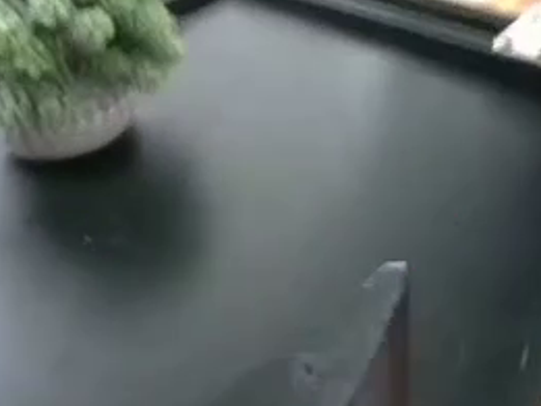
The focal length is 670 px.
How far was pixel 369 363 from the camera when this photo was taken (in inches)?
2.76

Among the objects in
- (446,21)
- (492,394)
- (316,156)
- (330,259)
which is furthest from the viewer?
(446,21)

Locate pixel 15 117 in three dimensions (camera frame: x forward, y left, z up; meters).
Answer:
(0.399, 0.133, 0.047)

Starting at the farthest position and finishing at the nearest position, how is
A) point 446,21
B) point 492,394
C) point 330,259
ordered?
point 446,21 > point 330,259 > point 492,394

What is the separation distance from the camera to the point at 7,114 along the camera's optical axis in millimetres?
398

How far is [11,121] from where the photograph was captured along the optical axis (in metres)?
0.40

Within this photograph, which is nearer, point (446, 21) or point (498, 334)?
point (498, 334)

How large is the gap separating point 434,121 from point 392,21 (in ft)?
0.47

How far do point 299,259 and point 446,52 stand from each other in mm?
259

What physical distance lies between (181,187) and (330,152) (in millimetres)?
97

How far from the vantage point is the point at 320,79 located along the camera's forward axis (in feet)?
1.72

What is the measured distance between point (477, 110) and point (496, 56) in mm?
68

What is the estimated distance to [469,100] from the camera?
0.48 metres

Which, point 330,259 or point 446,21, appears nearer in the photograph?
point 330,259

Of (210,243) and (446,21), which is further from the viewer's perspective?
(446,21)

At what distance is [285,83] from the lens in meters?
0.52

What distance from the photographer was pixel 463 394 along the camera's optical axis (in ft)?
0.98

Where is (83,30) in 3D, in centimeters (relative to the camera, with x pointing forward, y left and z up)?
(37.8, 9.4, 9.1)

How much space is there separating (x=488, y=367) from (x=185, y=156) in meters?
0.24

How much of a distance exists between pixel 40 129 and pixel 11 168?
7.0cm

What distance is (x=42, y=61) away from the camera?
0.38m

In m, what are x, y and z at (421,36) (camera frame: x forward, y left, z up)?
(0.553, -0.128, 0.142)

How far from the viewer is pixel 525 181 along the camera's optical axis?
16.06 inches
